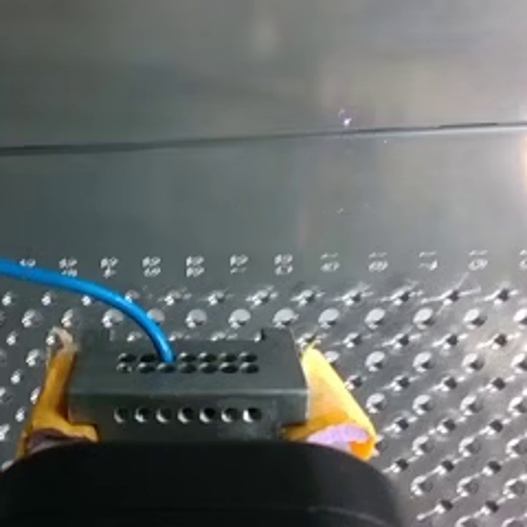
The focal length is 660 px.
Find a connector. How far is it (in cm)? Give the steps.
Location: (187, 380)
Endpoints: (69, 385), (306, 385)
Span in pixels = 306 - 69 = 237 px
Physical span ≈ 4.2 cm
Depth = focal length * physical span / span in pixels = 660 * 4.2 / 237 = 11.7 cm
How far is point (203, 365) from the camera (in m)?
0.123
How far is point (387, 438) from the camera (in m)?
0.303
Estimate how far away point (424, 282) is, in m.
0.284
